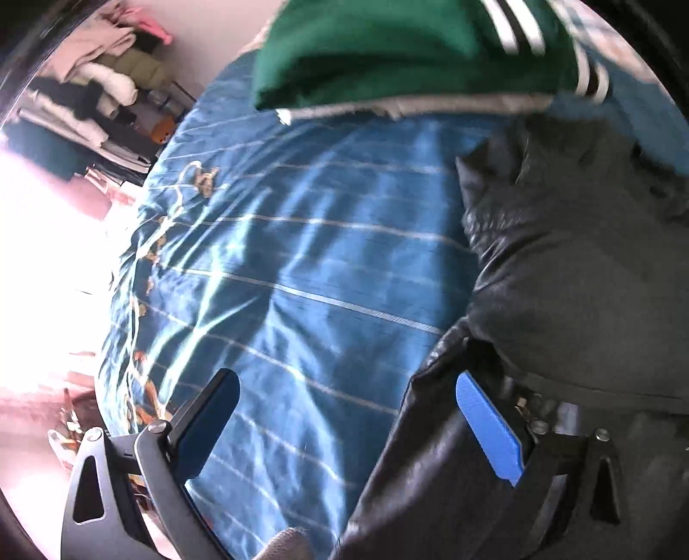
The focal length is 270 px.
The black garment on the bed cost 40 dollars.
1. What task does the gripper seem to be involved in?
Handling or folding clothes
2. How far away from the viewer does the blue striped bedspread at (301, 280) sit? No need to be exact.
~23 cm
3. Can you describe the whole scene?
A two-fingered gripper is held over a bed with a blue, striped cover. A dark, leather-like garment lies on the right, and a green folded item with white and black stripes sits at the top. Off to the upper left is a pile of assorted clothes, beside a very bright area.
4. Tell me the distance from the camera to the spot at pixel (242, 333). No need to be exact.
~24 cm
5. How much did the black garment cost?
The black garment cost 40 dollars.
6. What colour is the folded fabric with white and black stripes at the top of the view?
It is green.
